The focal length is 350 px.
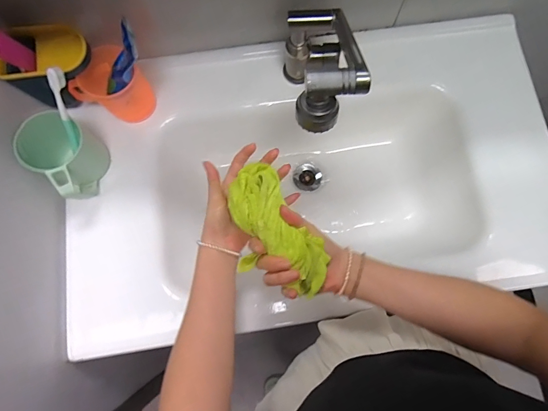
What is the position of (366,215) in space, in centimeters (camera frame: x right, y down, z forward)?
(18.1, 2.0, 67.1)

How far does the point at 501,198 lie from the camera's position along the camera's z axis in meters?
0.66

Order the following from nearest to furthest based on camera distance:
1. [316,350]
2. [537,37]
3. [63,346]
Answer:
[316,350], [63,346], [537,37]

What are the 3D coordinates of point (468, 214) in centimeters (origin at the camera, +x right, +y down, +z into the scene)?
(32.6, 1.6, 56.7)

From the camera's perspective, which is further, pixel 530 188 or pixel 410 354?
pixel 530 188

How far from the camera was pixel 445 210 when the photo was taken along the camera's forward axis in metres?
0.59

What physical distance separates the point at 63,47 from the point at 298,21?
1.036 feet

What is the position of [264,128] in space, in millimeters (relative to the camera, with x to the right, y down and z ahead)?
(-18, -151, 678)

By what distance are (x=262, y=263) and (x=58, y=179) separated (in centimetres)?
30.9

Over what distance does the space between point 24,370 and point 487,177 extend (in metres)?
0.82

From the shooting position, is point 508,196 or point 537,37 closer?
point 508,196

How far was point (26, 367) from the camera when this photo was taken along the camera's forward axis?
0.49 meters

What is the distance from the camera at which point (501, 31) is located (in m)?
0.56

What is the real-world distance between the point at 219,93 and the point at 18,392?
20.65 inches

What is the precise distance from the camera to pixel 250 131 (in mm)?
674

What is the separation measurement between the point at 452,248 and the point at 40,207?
64.9 cm

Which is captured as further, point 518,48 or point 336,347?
point 518,48

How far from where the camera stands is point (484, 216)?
1.822ft

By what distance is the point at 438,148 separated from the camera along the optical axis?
59.0 centimetres

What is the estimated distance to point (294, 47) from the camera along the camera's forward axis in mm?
519

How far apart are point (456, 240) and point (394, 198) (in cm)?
12.8

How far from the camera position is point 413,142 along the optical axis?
2.030ft

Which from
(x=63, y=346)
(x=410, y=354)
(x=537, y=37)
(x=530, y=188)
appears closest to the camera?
(x=410, y=354)
